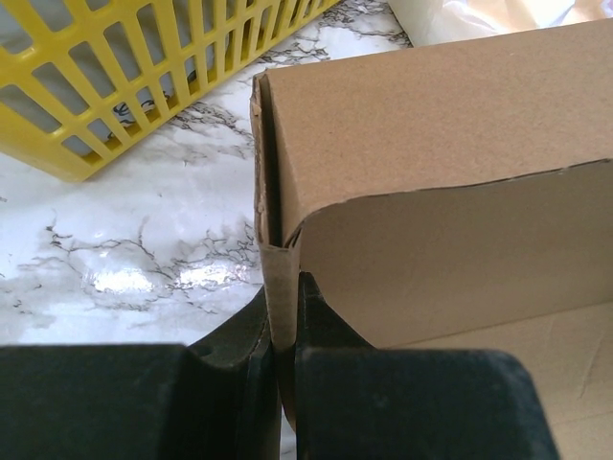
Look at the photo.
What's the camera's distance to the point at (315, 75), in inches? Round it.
Around 4 in

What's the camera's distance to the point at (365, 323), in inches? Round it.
Around 8 in

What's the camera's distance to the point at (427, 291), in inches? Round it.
Around 8 in

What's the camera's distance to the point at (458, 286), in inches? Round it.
Around 8 in

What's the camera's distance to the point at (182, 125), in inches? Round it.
Around 10 in

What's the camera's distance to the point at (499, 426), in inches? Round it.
Around 1 in

